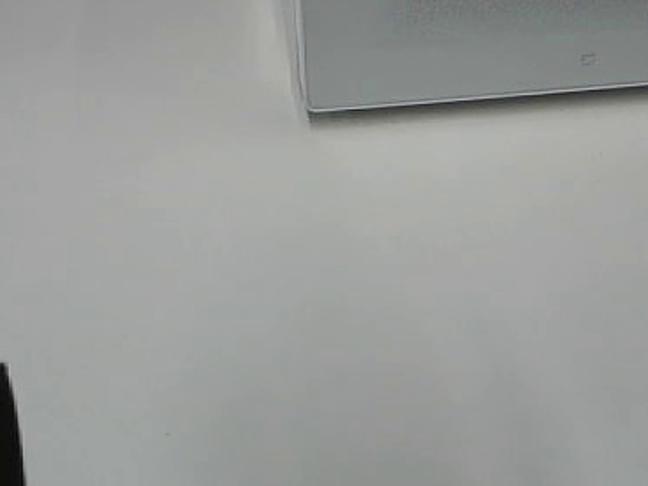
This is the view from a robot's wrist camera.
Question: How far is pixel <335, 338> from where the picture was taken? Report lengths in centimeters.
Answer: Pixel <335, 338> sits about 42.2 cm away.

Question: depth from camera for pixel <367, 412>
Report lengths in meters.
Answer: About 0.396 m from the camera.

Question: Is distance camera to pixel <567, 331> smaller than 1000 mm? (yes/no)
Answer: yes

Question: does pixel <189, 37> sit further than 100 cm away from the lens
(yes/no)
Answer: no

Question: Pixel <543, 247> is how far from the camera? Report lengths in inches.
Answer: It's 17.8 in away.

